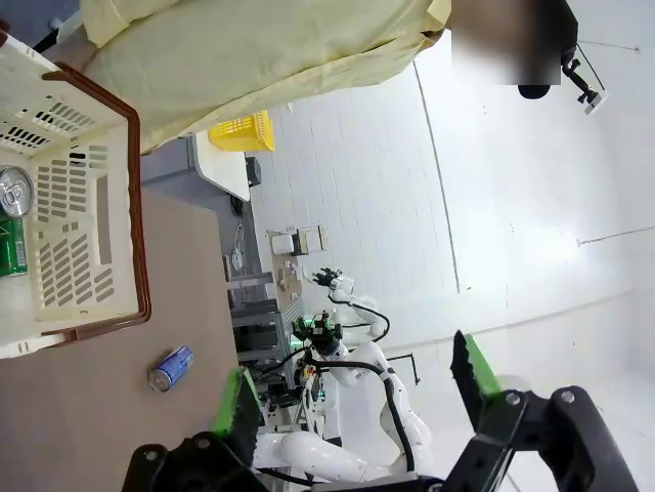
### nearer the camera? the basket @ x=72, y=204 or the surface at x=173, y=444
the basket @ x=72, y=204

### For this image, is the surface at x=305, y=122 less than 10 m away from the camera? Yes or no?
yes

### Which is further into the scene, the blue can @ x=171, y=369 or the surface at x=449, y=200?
the surface at x=449, y=200

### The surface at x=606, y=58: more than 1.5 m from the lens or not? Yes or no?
yes

